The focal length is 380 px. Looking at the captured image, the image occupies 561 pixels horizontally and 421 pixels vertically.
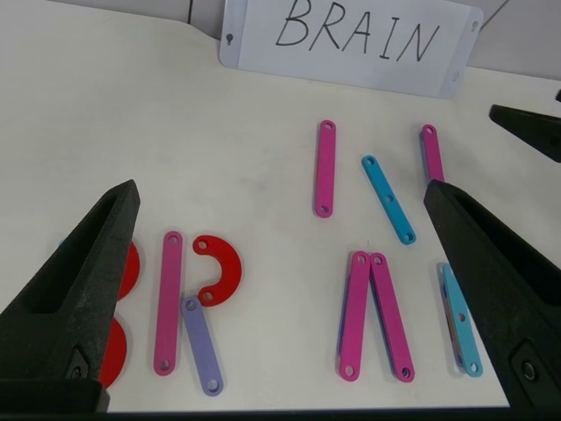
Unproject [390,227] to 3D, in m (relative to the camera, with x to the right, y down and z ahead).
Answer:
(0.127, 0.019, 0.446)

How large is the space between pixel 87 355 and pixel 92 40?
0.451 metres

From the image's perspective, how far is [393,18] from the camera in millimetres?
488

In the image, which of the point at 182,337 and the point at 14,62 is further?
the point at 14,62

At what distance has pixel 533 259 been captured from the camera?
3.56 inches

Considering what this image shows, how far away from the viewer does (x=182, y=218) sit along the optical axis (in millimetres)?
373

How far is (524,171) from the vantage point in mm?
555

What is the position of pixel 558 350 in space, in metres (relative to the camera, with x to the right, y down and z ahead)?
(0.051, 0.026, 0.073)

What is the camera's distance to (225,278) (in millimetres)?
358

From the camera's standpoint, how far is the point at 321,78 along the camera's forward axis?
1.652 feet

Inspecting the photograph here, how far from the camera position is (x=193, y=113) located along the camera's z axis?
0.425m

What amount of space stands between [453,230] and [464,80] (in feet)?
1.907

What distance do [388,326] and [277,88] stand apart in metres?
0.309

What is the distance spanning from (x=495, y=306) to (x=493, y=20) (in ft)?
1.936

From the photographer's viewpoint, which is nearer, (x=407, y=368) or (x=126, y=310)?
(x=126, y=310)

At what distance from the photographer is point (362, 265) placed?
40.2 cm

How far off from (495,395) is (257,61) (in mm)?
460

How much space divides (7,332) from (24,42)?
0.453 metres

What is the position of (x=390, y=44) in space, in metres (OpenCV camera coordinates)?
(0.144, -0.219, 0.505)

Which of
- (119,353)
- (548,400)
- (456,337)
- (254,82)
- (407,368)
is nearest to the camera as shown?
(548,400)

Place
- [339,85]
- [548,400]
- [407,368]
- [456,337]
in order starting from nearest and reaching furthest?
[548,400] → [407,368] → [456,337] → [339,85]

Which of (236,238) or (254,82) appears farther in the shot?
(254,82)

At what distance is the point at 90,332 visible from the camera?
0.080 metres
